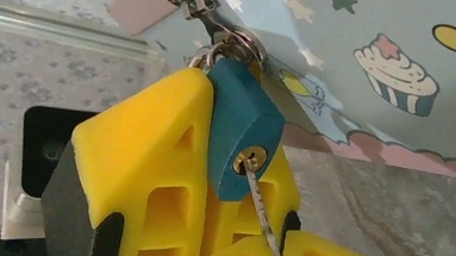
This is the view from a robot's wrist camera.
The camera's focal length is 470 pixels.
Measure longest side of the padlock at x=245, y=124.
3.0cm

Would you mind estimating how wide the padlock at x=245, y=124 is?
1.7cm

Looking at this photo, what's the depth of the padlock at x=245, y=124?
10.1cm

